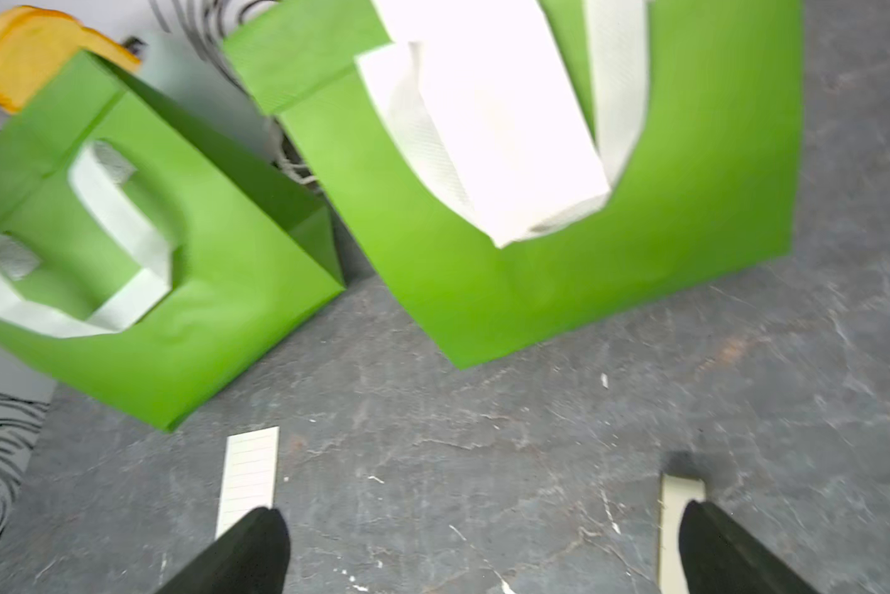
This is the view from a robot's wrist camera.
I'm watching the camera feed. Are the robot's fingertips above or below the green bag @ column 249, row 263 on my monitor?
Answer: below
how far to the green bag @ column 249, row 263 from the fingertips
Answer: 342 millimeters
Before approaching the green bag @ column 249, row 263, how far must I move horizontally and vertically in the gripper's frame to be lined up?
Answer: left: 203 millimeters, down: 60 millimeters
